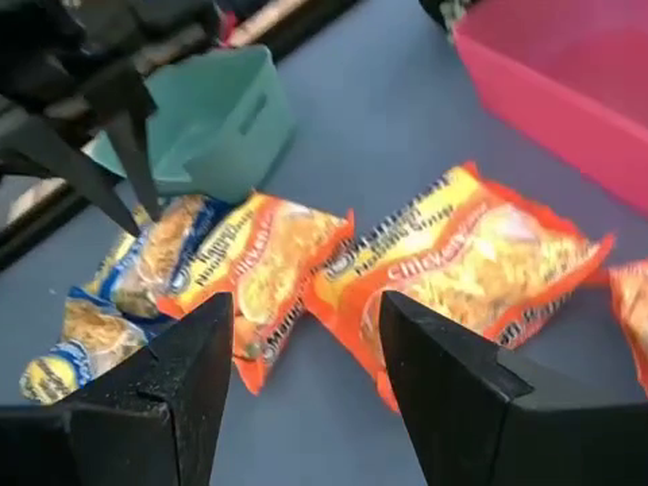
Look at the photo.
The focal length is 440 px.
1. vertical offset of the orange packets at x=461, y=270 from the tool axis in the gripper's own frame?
down by 3.6 cm
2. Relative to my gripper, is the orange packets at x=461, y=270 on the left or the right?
right
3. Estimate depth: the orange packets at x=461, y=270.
about 22.3 cm
